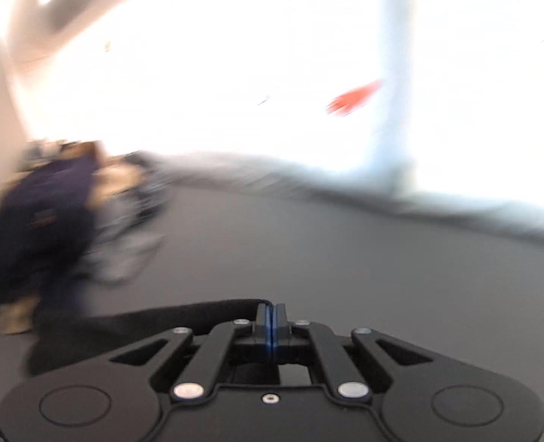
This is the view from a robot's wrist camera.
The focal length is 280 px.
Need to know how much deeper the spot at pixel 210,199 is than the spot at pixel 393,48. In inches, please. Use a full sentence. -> The offset in depth of the spot at pixel 210,199 relative to the spot at pixel 393,48 is 8.2 inches.
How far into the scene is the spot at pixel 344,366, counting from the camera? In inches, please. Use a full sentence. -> The distance between the camera and the spot at pixel 344,366 comes out to 2.5 inches.
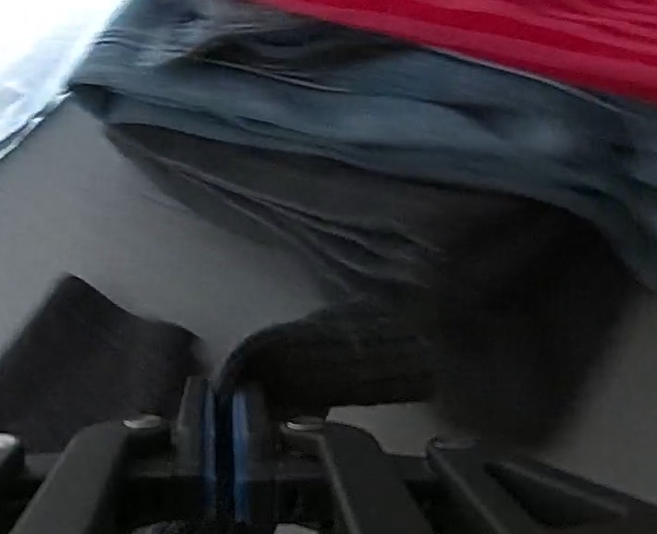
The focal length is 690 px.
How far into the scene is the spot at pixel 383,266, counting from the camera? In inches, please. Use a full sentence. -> The distance between the camera and the spot at pixel 383,266 comes out to 9.4 inches.
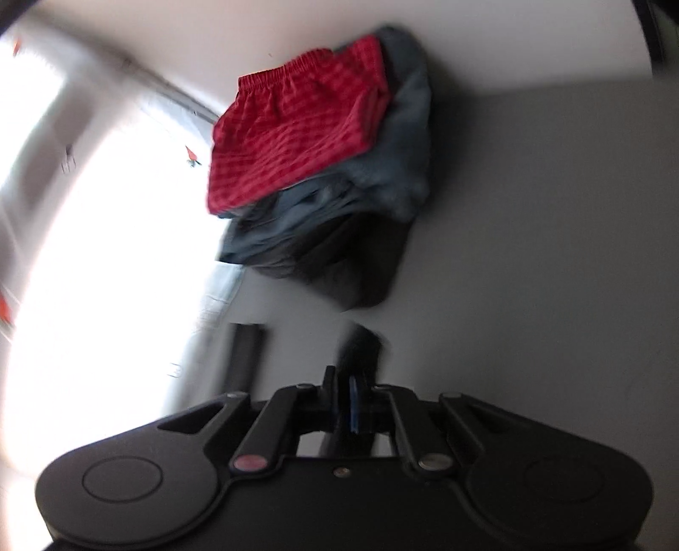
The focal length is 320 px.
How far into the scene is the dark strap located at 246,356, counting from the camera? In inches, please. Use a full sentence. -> The distance between the camera and the dark strap located at 246,356 comes out to 15.9 inches.
